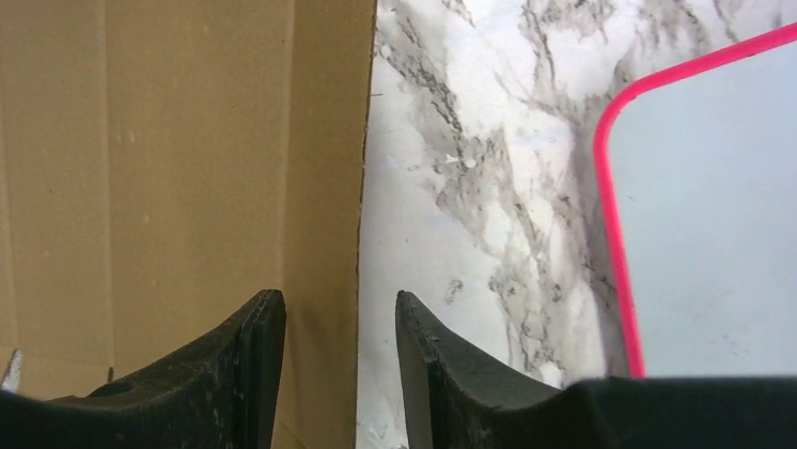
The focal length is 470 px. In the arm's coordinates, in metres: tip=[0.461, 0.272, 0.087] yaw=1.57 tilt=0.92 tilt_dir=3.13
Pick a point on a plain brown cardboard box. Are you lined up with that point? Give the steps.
Plain brown cardboard box: pixel (134, 126)
Where the gripper would land if it went straight down: (343, 290)
Offset right in the picture ≈ -0.087 m
Offset up in the picture ≈ 0.071 m
Picture right, in the arm's axes = (cos(yaw), sin(yaw)) = (cos(1.57), sin(1.57)) = (0.001, 1.000)
Picture up, in the arm's axes = (-sin(yaw), cos(yaw)) = (-1.000, 0.001)
Move = offset right · picture right + offset up · picture up = -0.087 · (0.001, 1.000) + 0.071 · (-1.000, 0.001) = (-0.071, -0.087) m
New position = tip + move = (0.461, 0.272) + (-0.071, -0.087) = (0.390, 0.185) m
Length of the move = √((-0.071)² + (-0.087)²) = 0.112 m
Lined up (within 0.02 m)? 0.112 ≥ 0.02, so no
